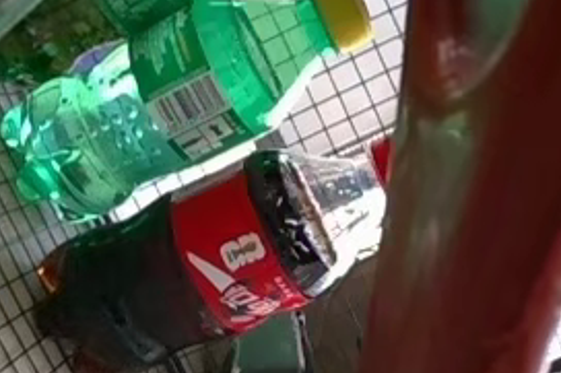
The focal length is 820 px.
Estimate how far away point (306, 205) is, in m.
0.285
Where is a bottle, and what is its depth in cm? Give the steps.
Location: (211, 77)
Endpoints: (19, 172), (361, 2)
Size in the image = √((361 − 19)² + (172 − 2)²) = 382 px
Real size ≈ 15.2 cm
Distance from the camera = focal length × real size ÷ size in the image = 820 × 15.2 ÷ 382 = 32.6 cm
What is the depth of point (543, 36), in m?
0.041
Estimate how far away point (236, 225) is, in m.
0.281
